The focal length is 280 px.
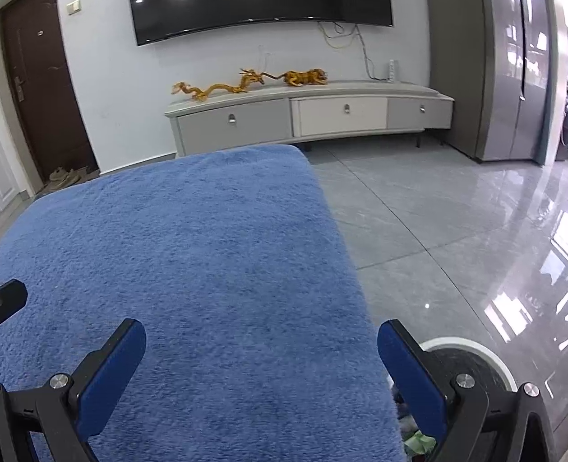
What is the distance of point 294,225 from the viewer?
0.903ft

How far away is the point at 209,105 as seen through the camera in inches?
48.53

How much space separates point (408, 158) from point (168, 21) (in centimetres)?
157.9

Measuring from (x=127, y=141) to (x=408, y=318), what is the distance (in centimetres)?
172.3

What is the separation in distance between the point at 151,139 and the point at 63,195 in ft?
4.141

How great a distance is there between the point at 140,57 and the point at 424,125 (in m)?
1.798

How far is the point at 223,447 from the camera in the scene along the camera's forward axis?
117 millimetres

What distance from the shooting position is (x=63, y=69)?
1.401 m

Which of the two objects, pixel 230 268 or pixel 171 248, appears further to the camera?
pixel 171 248

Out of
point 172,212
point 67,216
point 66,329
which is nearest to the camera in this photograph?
point 66,329

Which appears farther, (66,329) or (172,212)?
(172,212)

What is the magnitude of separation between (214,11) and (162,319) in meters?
1.577

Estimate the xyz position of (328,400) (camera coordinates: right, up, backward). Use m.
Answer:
(0.028, -0.098, -0.139)

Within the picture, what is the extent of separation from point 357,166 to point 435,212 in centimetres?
52.0

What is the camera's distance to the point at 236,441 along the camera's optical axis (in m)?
0.121

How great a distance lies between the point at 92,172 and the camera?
1.739 metres

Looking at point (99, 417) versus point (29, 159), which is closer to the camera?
point (99, 417)

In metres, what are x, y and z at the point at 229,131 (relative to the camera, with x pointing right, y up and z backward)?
(-0.270, 0.511, -1.343)

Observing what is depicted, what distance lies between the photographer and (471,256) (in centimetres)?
86.4

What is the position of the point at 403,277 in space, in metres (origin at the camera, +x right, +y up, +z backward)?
(0.378, -0.144, -0.814)

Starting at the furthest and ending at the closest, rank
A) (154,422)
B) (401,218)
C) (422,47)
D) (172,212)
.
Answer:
(422,47), (401,218), (172,212), (154,422)

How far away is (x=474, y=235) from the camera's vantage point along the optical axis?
953 mm

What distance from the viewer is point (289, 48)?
4.566 feet
